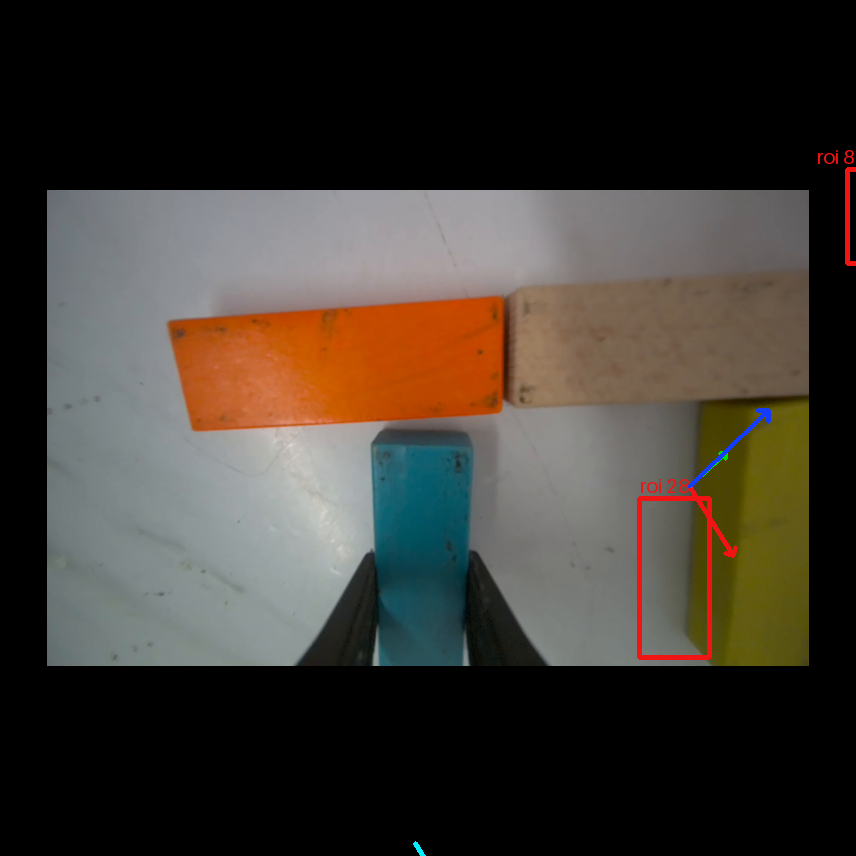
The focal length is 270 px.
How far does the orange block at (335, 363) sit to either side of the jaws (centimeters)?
2.3 cm to the left
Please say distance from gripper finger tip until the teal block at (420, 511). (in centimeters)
about 3.4 cm
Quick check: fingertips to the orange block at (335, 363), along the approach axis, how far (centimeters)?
about 0.7 cm
